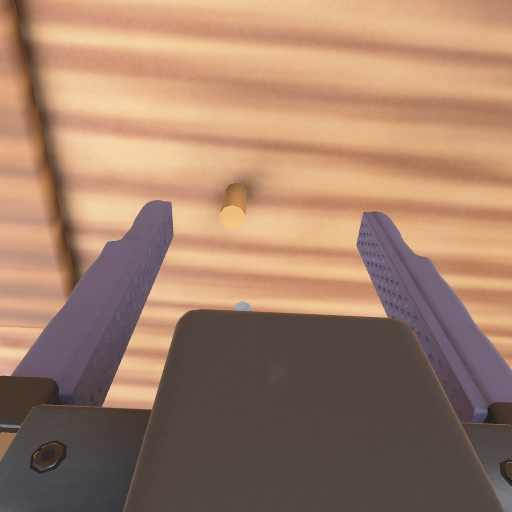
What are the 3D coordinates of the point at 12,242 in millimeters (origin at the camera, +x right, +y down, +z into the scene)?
(-129, -7, 205)

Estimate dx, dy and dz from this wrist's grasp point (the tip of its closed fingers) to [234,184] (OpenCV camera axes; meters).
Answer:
(-0.016, -0.023, 0.030)

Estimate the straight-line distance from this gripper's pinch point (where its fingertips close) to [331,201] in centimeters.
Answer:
5.3

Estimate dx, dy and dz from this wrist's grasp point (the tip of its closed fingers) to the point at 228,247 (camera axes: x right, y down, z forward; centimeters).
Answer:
(-2.0, 0.9, 5.1)

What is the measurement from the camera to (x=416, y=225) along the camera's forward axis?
211 millimetres

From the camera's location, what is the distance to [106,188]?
7.95 inches

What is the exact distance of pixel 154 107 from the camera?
0.595ft

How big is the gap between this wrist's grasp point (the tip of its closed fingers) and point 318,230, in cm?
5.4

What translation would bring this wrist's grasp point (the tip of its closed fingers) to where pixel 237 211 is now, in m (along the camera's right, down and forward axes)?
(-0.013, -0.006, 0.007)

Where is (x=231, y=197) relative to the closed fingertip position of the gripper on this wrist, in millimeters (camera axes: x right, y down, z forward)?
(-16, -14, 14)

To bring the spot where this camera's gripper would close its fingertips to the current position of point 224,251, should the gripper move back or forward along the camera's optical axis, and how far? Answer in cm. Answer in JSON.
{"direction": "forward", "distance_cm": 5.2}

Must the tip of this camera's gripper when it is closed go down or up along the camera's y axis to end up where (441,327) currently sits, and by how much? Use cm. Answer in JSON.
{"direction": "down", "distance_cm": 3.2}

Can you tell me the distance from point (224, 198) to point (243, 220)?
1.9 centimetres

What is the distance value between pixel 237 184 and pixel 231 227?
0.030 metres

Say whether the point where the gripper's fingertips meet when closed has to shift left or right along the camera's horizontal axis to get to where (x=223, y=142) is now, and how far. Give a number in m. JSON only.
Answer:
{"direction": "left", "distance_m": 0.020}

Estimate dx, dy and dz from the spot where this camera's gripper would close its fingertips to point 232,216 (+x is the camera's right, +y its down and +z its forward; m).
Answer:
(-0.015, -0.004, 0.008)

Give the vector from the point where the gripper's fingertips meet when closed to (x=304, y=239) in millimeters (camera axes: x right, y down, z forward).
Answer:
(23, 5, 48)

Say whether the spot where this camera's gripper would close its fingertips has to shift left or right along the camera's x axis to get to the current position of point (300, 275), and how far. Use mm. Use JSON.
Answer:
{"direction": "right", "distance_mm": 22}

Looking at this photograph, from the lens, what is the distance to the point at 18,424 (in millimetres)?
67
